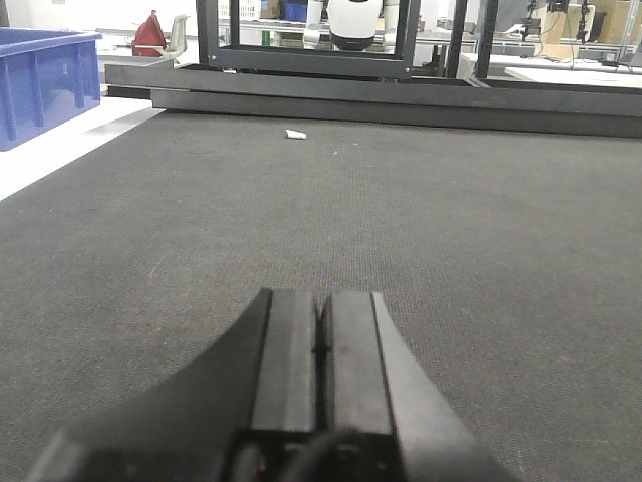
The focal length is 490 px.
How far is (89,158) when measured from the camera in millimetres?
698

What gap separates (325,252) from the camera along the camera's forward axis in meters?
0.455

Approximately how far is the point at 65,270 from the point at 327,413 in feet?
1.253

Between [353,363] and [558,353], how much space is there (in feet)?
0.970

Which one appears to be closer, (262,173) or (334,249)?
(334,249)

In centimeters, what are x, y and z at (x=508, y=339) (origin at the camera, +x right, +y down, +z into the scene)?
(13.5, 8.6, 34.3)

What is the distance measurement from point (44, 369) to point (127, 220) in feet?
0.752

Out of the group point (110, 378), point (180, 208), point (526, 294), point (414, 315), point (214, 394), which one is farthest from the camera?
point (180, 208)

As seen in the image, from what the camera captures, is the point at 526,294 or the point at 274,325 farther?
the point at 526,294

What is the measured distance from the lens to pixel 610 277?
435 millimetres

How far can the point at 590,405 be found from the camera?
289 millimetres

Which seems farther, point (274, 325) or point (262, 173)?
point (262, 173)

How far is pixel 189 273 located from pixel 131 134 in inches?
19.57

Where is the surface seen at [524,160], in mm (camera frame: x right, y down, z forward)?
(329, -84, 774)

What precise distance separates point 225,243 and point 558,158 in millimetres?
590

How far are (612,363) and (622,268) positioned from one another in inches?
6.32

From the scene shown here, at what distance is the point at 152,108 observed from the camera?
1.079 meters

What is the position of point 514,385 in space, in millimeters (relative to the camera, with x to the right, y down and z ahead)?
(122, 103, 301)

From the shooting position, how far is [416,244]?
0.478 meters

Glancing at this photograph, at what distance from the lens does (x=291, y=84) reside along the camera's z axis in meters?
0.938

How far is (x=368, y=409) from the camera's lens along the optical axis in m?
0.077

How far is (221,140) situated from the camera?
0.811 metres

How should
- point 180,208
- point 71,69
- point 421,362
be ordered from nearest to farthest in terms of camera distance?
point 421,362, point 180,208, point 71,69
